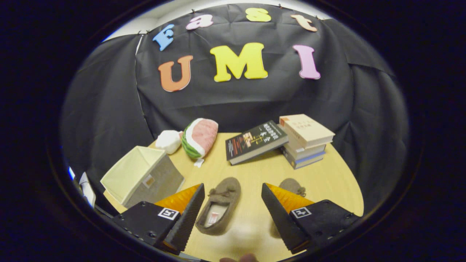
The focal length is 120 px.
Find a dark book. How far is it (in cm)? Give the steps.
Pixel: (255, 142)
Opposite edges: (226, 154), (283, 130)
Span in the image = √((283 − 226)² + (154 − 130)²) = 62 px
Actual span ≈ 25.8 cm
Distance from the camera = focal length × actual span / span in the image = 120 × 25.8 / 62 = 49.9 cm
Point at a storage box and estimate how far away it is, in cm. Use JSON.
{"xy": [143, 175], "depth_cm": 21.1}
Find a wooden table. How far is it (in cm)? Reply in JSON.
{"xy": [254, 171], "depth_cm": 41.8}
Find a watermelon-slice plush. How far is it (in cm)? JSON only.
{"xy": [199, 138], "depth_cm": 49.8}
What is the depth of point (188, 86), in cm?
72.1
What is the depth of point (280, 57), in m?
0.547
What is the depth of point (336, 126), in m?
0.668
